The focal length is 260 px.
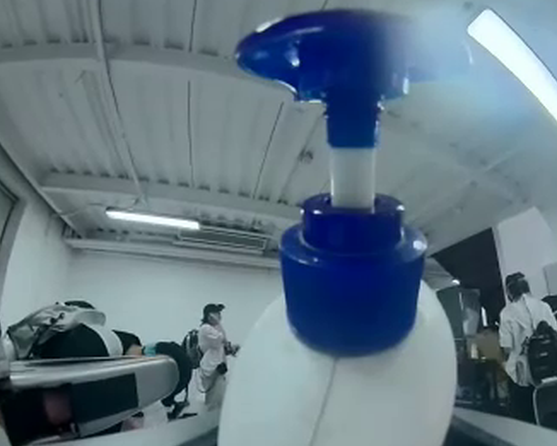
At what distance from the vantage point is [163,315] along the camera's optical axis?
386.7 centimetres

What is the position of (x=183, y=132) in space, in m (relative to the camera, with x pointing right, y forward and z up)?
(-0.874, 2.400, 0.826)

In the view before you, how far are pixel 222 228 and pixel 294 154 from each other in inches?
65.11

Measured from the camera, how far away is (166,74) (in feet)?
5.378

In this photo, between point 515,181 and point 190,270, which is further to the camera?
point 190,270

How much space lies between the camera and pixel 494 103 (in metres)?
1.534

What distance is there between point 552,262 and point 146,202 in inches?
239.81

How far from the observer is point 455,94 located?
1.602 metres

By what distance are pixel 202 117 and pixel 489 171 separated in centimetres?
280.3

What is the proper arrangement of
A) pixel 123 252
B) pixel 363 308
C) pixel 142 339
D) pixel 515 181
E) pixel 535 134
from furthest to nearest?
pixel 123 252 → pixel 142 339 → pixel 515 181 → pixel 535 134 → pixel 363 308

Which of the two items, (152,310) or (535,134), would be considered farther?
(152,310)

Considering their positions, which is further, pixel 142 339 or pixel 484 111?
pixel 142 339

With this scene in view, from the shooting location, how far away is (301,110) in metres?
2.067

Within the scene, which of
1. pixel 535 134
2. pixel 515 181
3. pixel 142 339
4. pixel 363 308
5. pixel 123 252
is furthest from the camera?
pixel 123 252

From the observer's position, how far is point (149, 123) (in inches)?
90.97

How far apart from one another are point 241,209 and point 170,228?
4.846 feet

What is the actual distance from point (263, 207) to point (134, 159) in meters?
1.536

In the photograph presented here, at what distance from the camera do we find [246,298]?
13.917 feet

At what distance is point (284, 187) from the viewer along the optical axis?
119.31 inches

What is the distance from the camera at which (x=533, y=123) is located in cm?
152.3

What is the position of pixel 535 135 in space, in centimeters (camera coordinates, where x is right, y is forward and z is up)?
(225.3, 161.0, 96.8)

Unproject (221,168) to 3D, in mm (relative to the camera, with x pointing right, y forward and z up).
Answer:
(-608, 2828, 577)

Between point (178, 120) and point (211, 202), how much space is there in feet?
3.523
